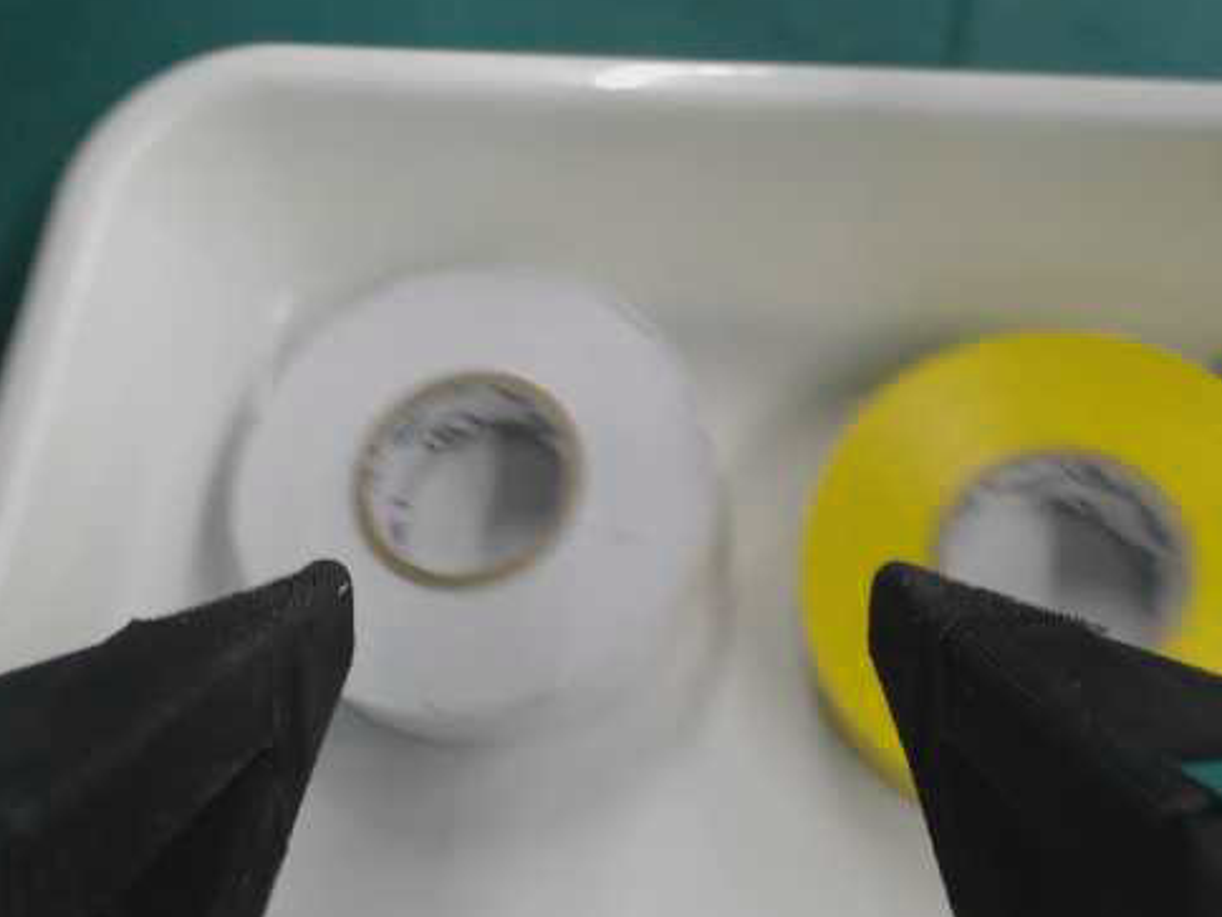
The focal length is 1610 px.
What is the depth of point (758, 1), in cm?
28.6
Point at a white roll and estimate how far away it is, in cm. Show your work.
Pixel: (483, 438)
Edge pixels: (242, 573), (700, 432)
Span in the image = √((700 - 242)² + (573 - 432)²) = 479 px
True span ≈ 7.3 cm
Distance from the camera = focal length · true span / span in the image = 1610 · 7.3 / 479 = 24.5 cm
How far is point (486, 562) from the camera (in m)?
0.26
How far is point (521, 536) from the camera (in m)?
0.26
